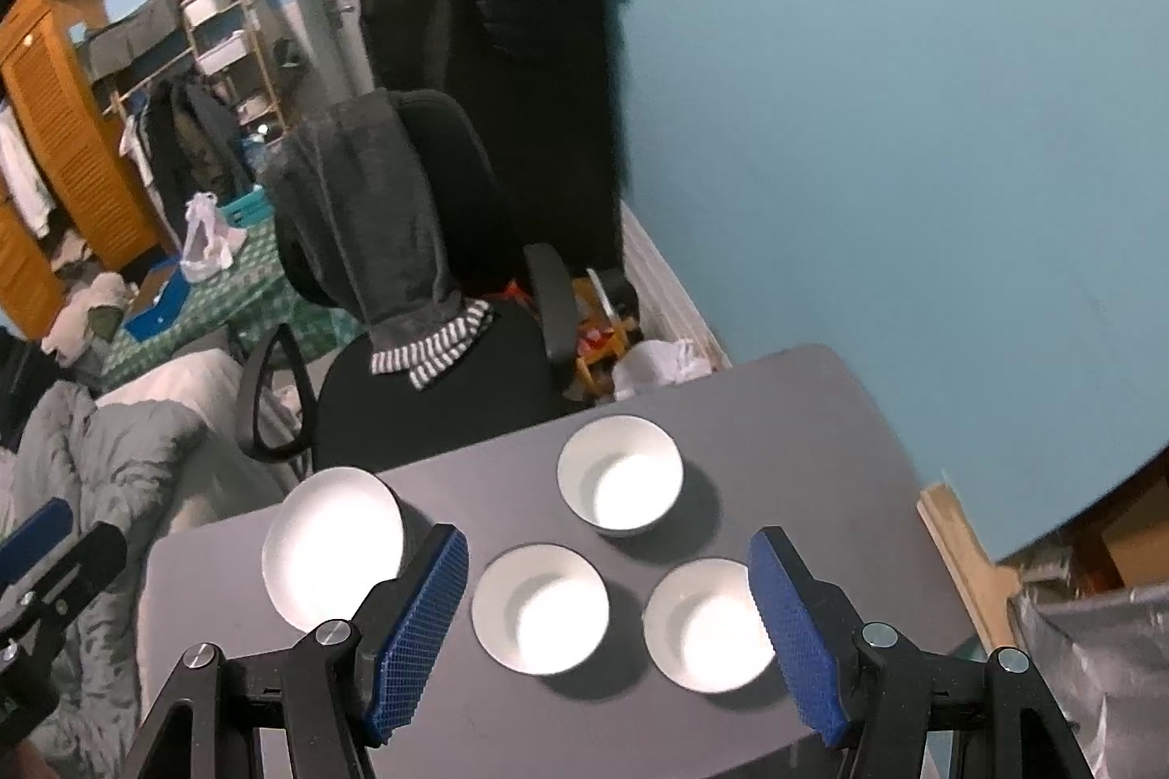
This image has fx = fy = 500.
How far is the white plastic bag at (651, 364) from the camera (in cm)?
99.5
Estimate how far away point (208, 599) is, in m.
0.416
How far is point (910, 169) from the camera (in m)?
0.332
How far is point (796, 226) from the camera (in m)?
0.539
